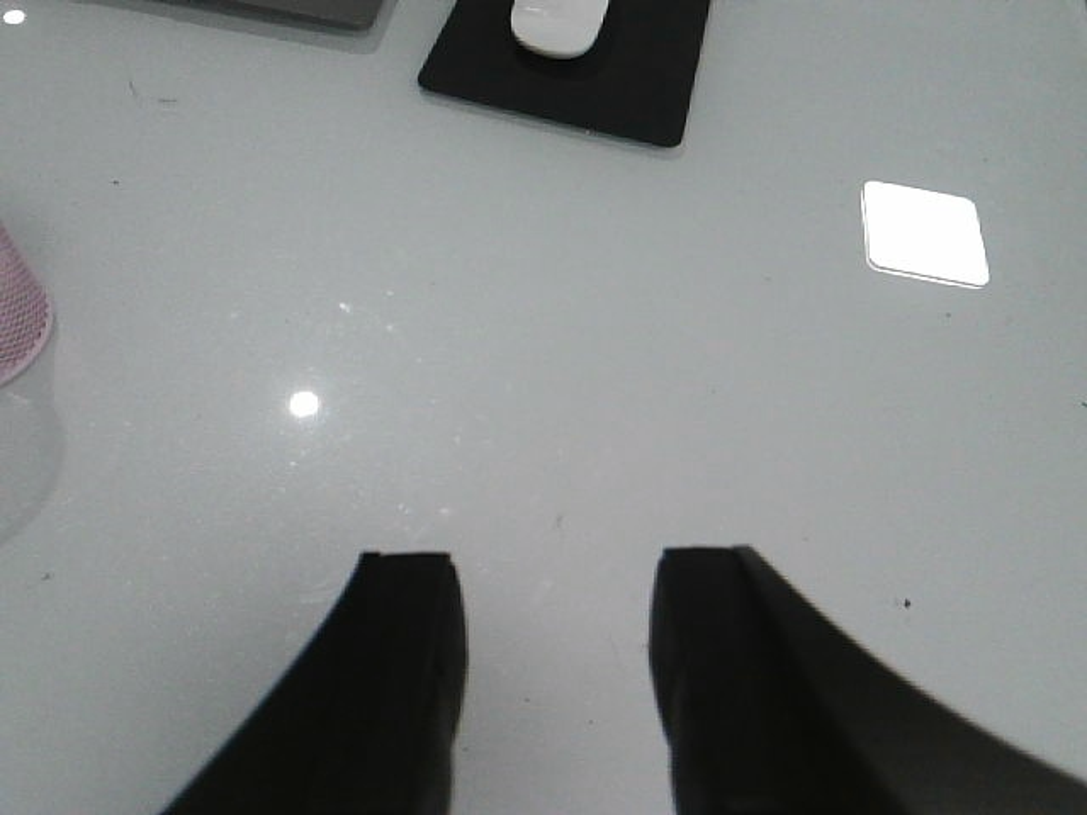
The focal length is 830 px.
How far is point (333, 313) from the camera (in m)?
0.406
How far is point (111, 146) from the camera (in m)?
0.452
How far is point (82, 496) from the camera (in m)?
0.342
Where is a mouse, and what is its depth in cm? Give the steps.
Position in the image: (556, 29)
Endpoints: (512, 29), (598, 29)
Span in pixels = 598 - 512 = 86 px
True span: about 5.4 cm
Distance = focal length * true span / span in pixels = 830 * 5.4 / 86 = 52.1 cm
